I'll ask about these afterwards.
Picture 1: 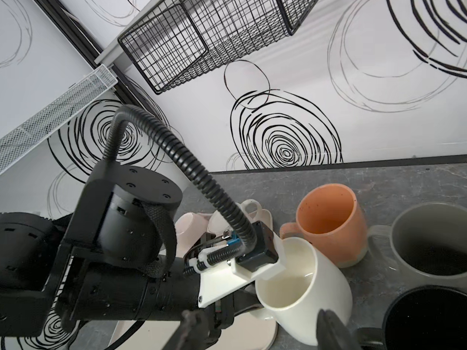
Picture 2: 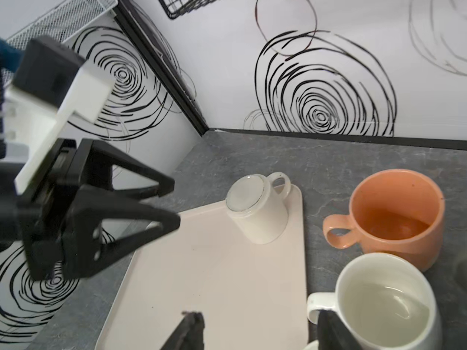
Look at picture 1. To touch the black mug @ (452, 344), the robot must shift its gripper 19.9 cm right, 16.8 cm down and 9.3 cm forward.
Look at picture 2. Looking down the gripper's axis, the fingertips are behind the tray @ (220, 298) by 21.2 cm.
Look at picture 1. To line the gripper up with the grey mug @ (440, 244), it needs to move 20.8 cm right.
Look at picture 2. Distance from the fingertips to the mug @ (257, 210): 27.3 cm.
